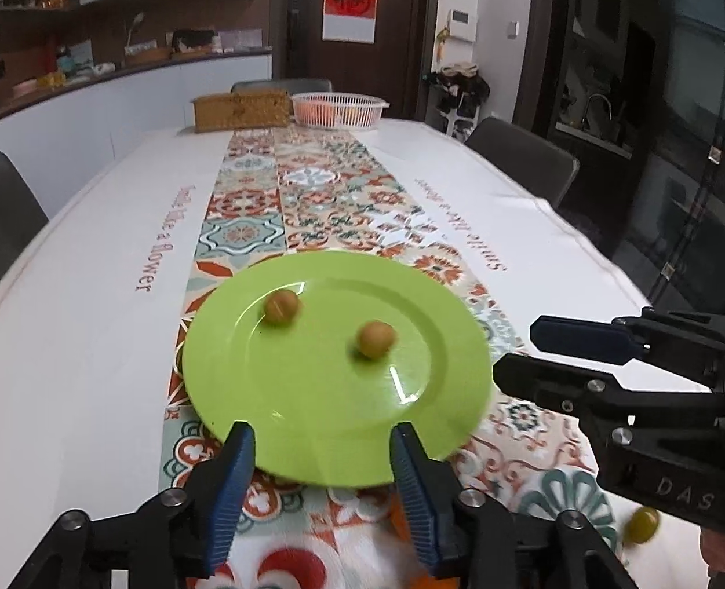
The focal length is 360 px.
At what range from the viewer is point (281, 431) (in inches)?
7.43

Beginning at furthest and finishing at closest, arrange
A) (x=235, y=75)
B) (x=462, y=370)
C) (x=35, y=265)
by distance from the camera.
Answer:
(x=235, y=75)
(x=35, y=265)
(x=462, y=370)

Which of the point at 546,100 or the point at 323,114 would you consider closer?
the point at 323,114

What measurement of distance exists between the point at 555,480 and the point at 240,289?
275mm

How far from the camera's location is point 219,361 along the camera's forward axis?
0.219m

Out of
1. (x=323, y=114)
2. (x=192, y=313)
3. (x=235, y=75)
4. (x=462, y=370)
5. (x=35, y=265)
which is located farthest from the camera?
(x=235, y=75)

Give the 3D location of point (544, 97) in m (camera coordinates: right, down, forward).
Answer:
(0.994, -1.082, 1.523)

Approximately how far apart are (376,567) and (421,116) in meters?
2.387

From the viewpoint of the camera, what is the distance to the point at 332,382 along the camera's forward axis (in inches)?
9.11

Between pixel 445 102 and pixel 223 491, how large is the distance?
7.422ft

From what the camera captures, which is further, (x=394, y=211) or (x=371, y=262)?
(x=394, y=211)

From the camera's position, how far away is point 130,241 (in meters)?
0.360

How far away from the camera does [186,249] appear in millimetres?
351

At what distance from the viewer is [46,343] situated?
224 millimetres

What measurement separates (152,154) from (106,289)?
543 millimetres

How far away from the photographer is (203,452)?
181 millimetres

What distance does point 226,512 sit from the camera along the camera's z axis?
0.075m

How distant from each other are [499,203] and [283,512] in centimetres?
55.6

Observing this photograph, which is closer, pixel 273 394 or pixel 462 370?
pixel 273 394

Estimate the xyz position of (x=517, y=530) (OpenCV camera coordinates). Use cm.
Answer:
(3.9, 5.4, 6.6)

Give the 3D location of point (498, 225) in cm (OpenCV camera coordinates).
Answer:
(19.7, -10.3, 48.5)

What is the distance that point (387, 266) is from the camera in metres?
0.319

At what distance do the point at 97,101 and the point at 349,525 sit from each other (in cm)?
191.7
